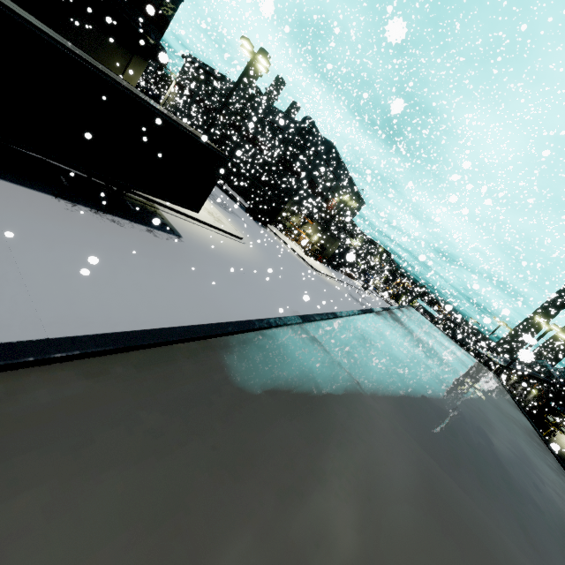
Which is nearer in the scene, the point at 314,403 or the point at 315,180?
the point at 314,403

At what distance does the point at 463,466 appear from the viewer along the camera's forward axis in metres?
1.58

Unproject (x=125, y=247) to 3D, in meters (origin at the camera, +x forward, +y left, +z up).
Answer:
(9.11, 5.05, 1.12)

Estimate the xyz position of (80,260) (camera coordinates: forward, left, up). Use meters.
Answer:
(7.08, 5.06, 0.54)

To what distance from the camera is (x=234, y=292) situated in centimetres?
1214

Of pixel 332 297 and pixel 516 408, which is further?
pixel 332 297

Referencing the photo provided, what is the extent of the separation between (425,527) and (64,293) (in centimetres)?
706

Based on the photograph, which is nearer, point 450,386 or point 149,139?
point 450,386

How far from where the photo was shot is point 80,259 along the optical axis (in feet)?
23.3

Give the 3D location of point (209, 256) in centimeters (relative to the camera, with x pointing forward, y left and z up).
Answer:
(1381, 356, 127)

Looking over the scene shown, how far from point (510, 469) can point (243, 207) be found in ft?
136

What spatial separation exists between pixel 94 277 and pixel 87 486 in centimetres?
770

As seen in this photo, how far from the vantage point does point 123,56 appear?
18891mm

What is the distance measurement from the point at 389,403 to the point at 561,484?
8.12ft

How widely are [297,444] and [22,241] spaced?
8071mm

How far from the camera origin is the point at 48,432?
0.54 meters

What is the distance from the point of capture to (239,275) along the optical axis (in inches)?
570

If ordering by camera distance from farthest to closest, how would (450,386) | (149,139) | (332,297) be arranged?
1. (332,297)
2. (149,139)
3. (450,386)

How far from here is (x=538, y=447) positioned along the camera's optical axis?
3340mm

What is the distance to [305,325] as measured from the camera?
5.98 ft

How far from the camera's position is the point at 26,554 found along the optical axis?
41 centimetres

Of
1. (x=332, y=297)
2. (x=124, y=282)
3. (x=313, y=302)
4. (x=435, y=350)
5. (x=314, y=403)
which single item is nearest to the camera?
(x=314, y=403)

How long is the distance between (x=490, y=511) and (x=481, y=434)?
44.4 inches
